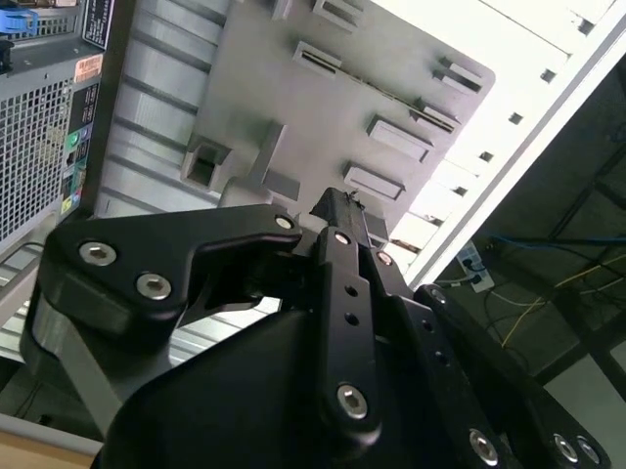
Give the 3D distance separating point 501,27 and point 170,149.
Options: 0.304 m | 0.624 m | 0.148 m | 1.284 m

0.304 m

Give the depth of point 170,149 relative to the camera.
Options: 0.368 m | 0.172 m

0.368 m

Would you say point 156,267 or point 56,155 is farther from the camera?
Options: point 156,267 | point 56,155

point 56,155

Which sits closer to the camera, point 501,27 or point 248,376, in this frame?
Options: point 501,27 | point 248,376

point 248,376

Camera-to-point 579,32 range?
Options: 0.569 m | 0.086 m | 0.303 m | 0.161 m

0.303 m

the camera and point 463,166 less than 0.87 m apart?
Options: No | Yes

Yes

